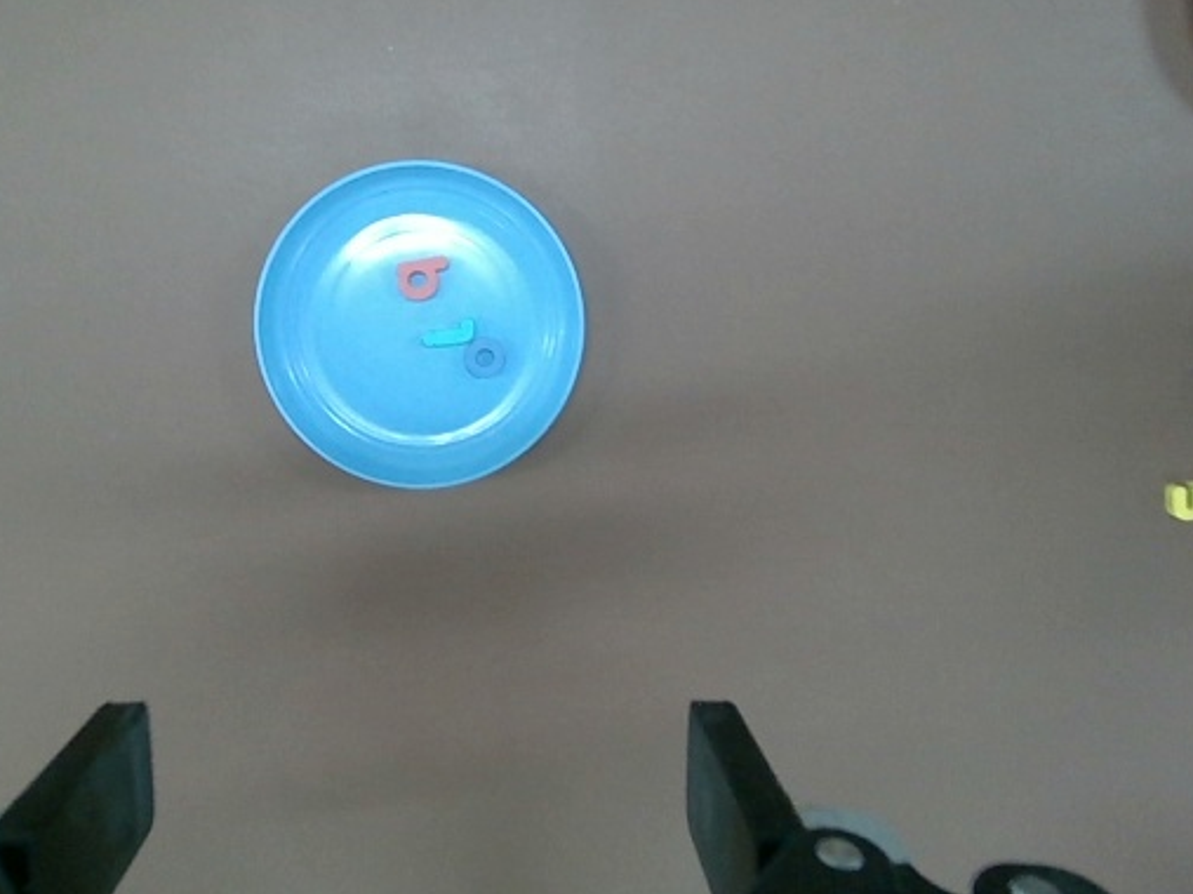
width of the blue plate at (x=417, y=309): 19.7 cm
